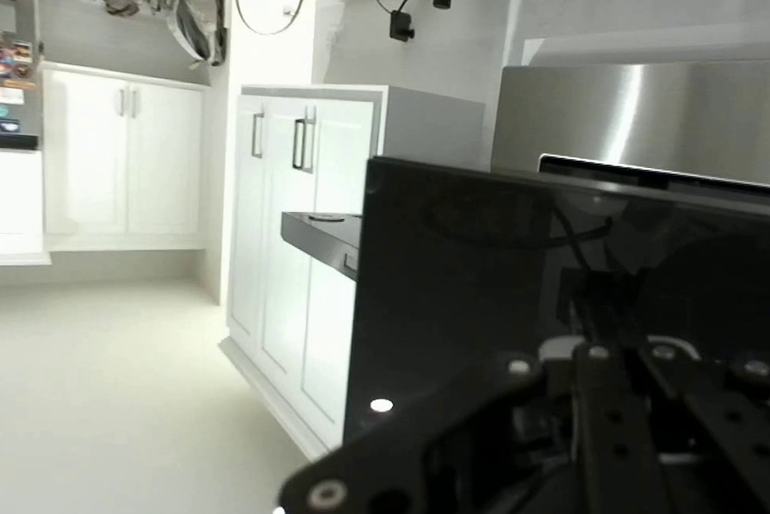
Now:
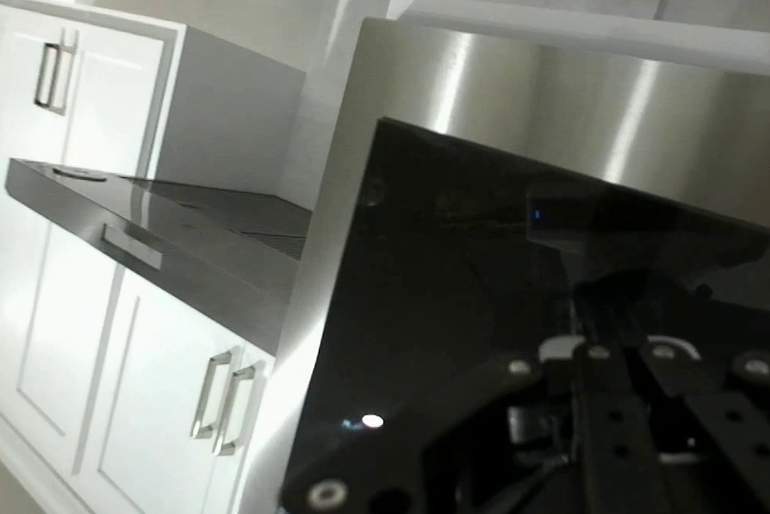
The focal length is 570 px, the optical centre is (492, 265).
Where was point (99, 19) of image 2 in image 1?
[328, 94]
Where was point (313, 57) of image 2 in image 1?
[490, 88]
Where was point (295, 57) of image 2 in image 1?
[476, 91]
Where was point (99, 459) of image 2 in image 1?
hidden
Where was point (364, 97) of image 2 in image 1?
[511, 130]
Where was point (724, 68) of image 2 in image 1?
out of view
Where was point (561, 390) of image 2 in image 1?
on the gripper
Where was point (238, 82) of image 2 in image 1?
[432, 123]
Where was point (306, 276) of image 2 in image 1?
hidden
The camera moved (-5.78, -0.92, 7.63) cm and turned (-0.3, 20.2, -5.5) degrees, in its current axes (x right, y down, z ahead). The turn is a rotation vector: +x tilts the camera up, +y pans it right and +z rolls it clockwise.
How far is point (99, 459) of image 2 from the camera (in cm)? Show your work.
In image 1: hidden, so can't triangulate
Depth by eye ≈ 80.9 cm
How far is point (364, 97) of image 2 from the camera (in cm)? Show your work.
In image 1: (511, 130)
Lens distortion: small
With the camera's turn undone = (511, 130) rotated by (0.3, -20.2, 5.5) degrees = (318, 113)
Shift in x = 318 - 364 = -46 px
Pixels from centre = 318 - 492 = -174 px
Depth = (focal length * move right - pixels from centre * move ahead) / shift = (570 * (-5.78) - (-174) * 7.63) / (-46) = (-3294.6 - (-1327.62)) / (-46) = -1966.98 / (-46) = 42.8 cm
